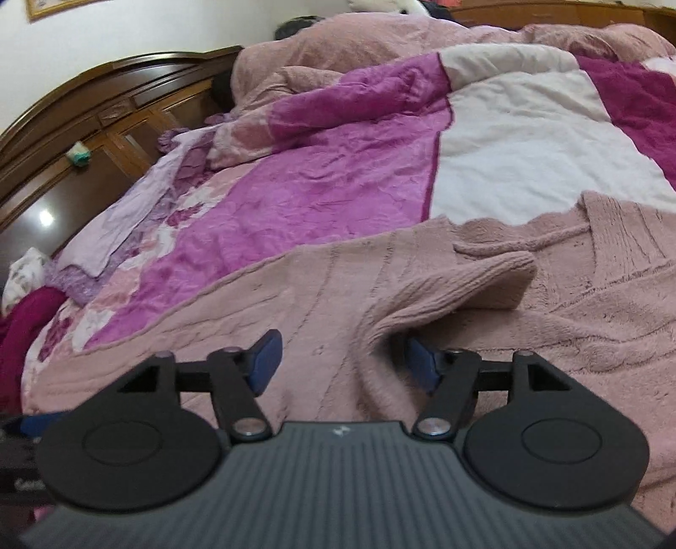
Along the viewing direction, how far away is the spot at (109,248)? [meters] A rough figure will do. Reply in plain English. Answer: The range from the camera to the spot at (109,248) is 0.53 meters.
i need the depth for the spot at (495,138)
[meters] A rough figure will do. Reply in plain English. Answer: Looking through the camera, the spot at (495,138) is about 0.36 meters away.
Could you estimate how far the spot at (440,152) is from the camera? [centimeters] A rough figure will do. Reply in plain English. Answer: The estimated depth of the spot at (440,152) from the camera is 38 centimeters.
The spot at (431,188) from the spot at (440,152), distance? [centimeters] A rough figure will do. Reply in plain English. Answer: A straight line from the spot at (431,188) to the spot at (440,152) would be 8 centimeters long.
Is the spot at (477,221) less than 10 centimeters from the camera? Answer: Nope
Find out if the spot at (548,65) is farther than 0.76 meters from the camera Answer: Nope
